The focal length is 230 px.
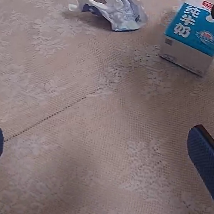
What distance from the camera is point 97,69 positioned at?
0.266m

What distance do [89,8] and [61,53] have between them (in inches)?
2.84

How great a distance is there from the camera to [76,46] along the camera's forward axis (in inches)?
11.00

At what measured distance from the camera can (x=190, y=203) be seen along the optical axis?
0.650ft

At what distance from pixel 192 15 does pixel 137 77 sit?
10.7 cm

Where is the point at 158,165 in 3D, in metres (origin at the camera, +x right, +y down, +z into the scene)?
(0.050, 0.058, 0.217)

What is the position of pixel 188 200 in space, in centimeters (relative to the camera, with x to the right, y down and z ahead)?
(7.8, 9.4, 19.9)

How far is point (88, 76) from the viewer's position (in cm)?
26.1

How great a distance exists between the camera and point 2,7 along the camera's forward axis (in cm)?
30.6

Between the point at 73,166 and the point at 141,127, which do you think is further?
the point at 141,127

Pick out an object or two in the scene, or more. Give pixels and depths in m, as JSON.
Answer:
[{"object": "carton", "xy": [193, 38], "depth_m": 0.238}]

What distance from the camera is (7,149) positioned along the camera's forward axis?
0.707ft

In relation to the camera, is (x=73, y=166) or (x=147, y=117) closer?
(x=73, y=166)

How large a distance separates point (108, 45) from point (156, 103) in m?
0.098

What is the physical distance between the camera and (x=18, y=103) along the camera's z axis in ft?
0.787

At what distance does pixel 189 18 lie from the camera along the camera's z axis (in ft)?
0.833

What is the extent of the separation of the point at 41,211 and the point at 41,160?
0.167 ft

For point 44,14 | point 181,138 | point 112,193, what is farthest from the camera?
point 44,14
